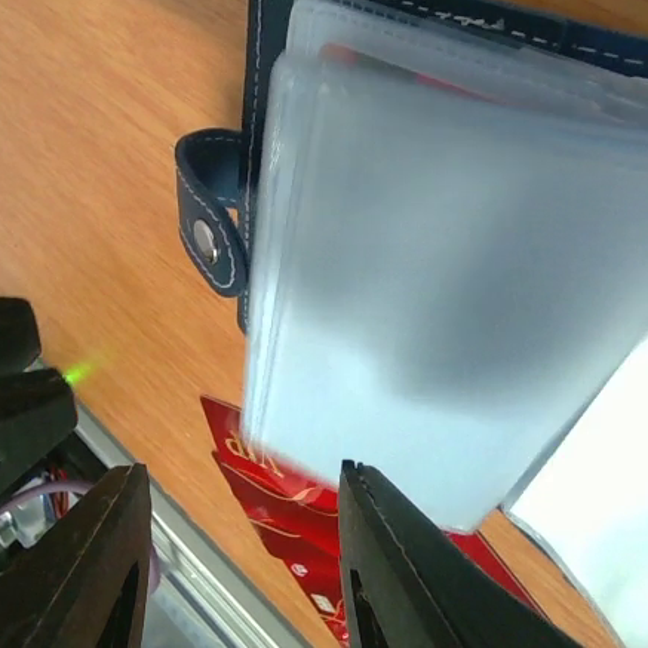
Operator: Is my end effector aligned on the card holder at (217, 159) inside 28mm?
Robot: No
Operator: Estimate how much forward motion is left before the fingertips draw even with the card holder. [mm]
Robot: 65
